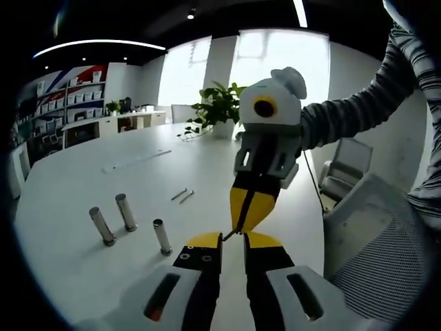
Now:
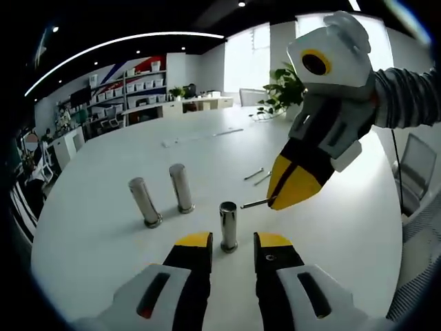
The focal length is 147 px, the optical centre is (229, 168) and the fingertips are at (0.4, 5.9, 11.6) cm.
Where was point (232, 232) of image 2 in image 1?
[165, 240]
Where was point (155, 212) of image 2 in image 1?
[110, 233]
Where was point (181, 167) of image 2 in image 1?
[124, 197]
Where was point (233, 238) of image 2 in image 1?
[167, 245]
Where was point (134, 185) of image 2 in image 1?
[93, 214]
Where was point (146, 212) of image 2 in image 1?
[104, 233]
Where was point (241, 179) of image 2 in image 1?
[170, 199]
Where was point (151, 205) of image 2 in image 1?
[106, 227]
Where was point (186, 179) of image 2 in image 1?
[128, 205]
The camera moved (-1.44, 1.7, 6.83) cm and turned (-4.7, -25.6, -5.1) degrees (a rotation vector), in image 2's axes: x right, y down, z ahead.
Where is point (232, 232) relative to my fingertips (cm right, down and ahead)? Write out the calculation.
Match in image 1: (165, 240)
Lens distortion: too large to triangulate
Depth ≈ 12.3 cm
Right of the camera ≈ 0.3 cm
Down from the camera ≈ 5.7 cm
Offset = (right, down, depth) - fingertips = (0.3, 5.7, 12.3) - (0.4, 5.9, 11.6) = (-0.1, -0.2, 0.7) cm
Between the fingers? maybe
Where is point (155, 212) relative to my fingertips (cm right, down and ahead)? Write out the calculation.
Match in image 1: (110, 233)
Lens distortion: too large to triangulate
Depth ≈ 16.1 cm
Right of the camera ≈ -9.3 cm
Down from the camera ≈ 5.6 cm
Offset = (right, down, depth) - fingertips = (-9.3, 5.6, 16.1) - (0.4, 5.9, 11.6) = (-9.7, -0.3, 4.5) cm
Between the fingers? no
